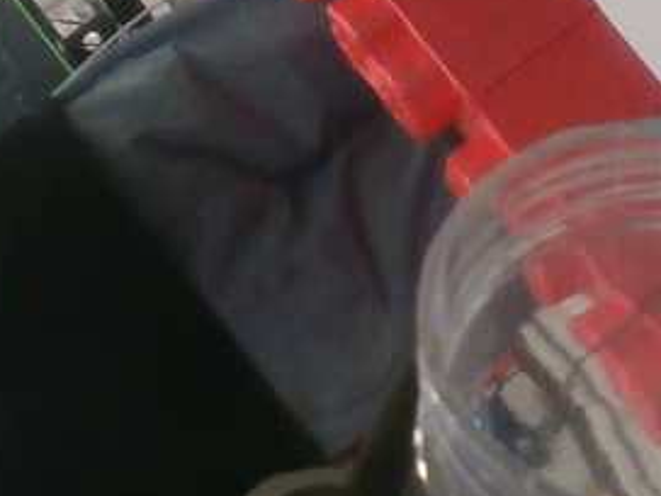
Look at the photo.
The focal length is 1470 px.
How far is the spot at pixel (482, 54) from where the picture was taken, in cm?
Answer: 103.5cm
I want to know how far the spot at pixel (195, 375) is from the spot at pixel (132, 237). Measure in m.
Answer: 0.116m
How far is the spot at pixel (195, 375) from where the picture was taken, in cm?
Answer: 113.3cm
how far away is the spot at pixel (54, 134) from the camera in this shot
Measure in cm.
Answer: 116.1cm
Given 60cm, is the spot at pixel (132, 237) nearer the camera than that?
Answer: no
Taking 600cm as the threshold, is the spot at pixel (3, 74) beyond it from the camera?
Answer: no
